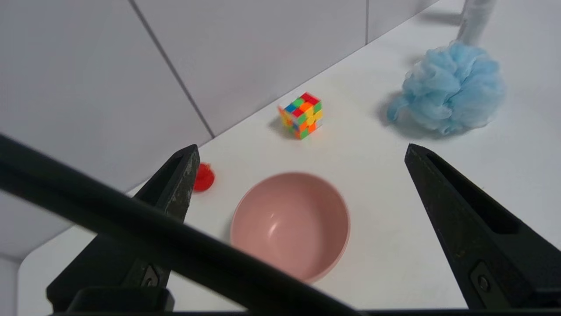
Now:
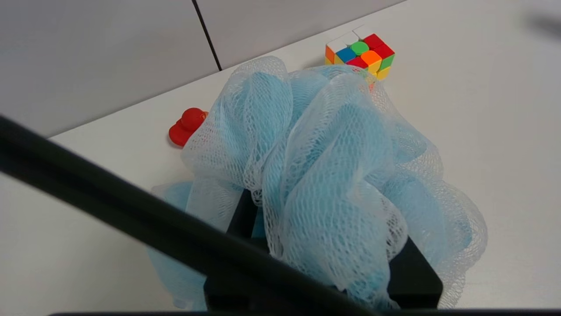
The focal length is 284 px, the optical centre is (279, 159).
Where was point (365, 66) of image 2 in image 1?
[302, 112]
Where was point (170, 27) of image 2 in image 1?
[176, 116]
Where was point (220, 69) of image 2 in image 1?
[213, 137]
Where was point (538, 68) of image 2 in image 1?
hidden
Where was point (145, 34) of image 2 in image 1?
[161, 123]
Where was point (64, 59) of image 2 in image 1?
[113, 149]
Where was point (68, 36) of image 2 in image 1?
[116, 134]
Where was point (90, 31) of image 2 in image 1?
[128, 128]
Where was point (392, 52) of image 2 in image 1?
[319, 100]
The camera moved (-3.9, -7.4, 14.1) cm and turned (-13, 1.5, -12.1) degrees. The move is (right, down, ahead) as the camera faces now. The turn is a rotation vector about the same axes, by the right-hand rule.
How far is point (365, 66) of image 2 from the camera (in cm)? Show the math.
In image 1: (302, 112)
Lens distortion: small
With the camera's turn undone = (302, 112) rotated by (13, -1.5, 12.1) degrees = (313, 48)
Parallax in x = 313 − 365 = -52 px
Pixels from centre = 313 − 279 = 34 px
Depth = (focal length × move right − pixels from centre × move ahead) ÷ parallax = (284 × (-3.9) − 34 × 14.1) ÷ (-52) = (-1107.6 − 479.4) ÷ (-52) = -1587 ÷ (-52) = 30.5 cm
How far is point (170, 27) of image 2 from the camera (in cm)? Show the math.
In image 1: (176, 116)
Lens distortion: small
With the camera's turn undone = (176, 116) rotated by (13, -1.5, 12.1) degrees = (179, 22)
Parallax in x = 179 − 170 = 9 px, too small to triangulate
Depth ≈ 31.9 cm
